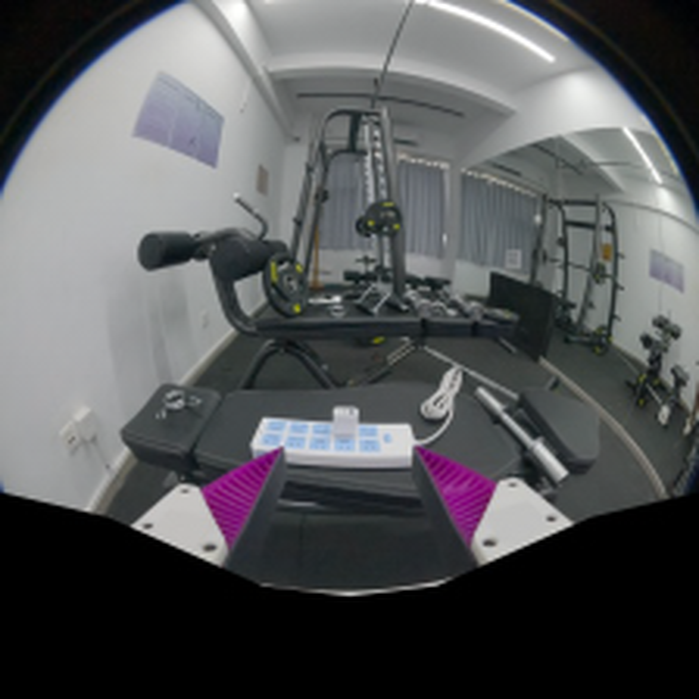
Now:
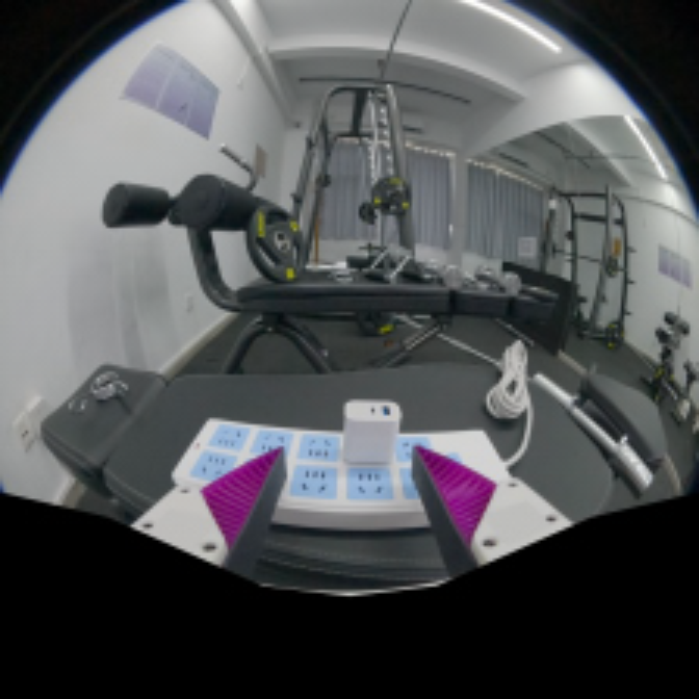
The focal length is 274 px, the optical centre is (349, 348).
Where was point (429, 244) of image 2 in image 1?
[423, 254]
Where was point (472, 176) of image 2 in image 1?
[466, 186]
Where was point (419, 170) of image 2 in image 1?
[414, 181]
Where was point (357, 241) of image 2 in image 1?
[354, 252]
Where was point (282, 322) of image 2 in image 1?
[290, 344]
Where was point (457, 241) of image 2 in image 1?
[450, 250]
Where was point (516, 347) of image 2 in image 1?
[451, 372]
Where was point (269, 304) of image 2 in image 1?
[281, 332]
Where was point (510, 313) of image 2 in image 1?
[474, 334]
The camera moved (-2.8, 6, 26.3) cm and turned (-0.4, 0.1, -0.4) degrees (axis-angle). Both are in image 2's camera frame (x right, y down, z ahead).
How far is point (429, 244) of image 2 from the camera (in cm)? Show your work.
Same point in image 1: (423, 254)
Lens distortion: too large to triangulate
Depth by eye: about 432.2 cm
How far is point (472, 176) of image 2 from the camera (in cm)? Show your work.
Same point in image 1: (466, 186)
Lens distortion: too large to triangulate
Depth by eye: about 377.4 cm
